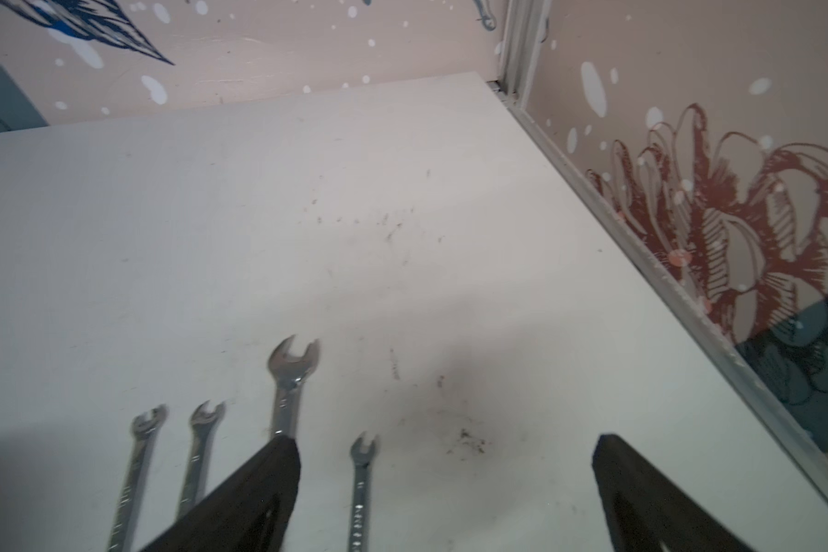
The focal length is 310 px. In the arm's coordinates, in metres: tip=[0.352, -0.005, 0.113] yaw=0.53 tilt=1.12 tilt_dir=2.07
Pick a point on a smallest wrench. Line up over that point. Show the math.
Smallest wrench: at (360, 481)
Spot straight below the gripper: (433, 486)
Offset right in the image ≈ -0.043 m
Offset up in the image ≈ 0.001 m
Image right, in the arm's axes = (cos(yaw), sin(yaw)) = (cos(0.53), sin(0.53)) = (0.863, 0.506)
Image up, in the arm's axes = (-sin(yaw), cos(yaw)) = (-0.506, 0.863)
Move = offset right × image right + offset up × image up = -0.043 × (0.863, 0.506) + 0.001 × (-0.506, 0.863) = (-0.038, -0.021) m
Goal = tip + move = (0.352, -0.005) + (-0.038, -0.021) = (0.314, -0.026) m
Distance to move = √((-0.038)² + (-0.021)²) = 0.043 m
Already lined up (within 0.02 m)? 0.043 ≥ 0.02, so no
